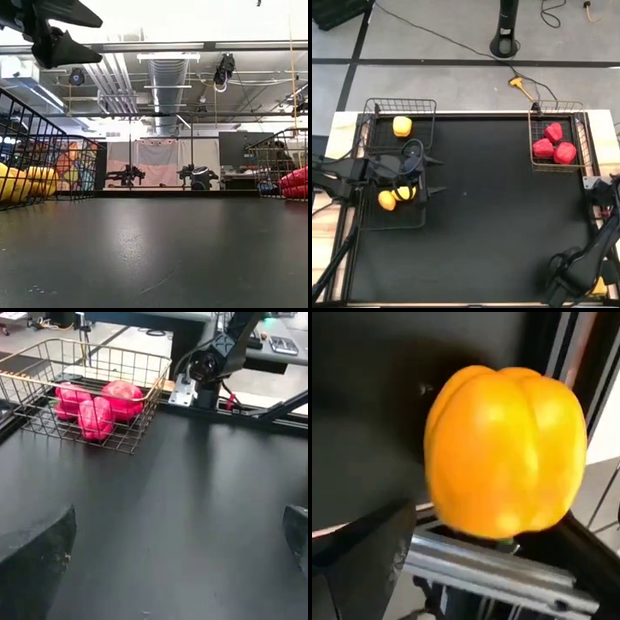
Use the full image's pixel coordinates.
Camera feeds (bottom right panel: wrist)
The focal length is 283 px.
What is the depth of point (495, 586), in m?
0.149
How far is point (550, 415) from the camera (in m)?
0.123
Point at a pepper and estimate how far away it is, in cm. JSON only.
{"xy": [504, 452], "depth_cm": 11.4}
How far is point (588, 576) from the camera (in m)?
0.159
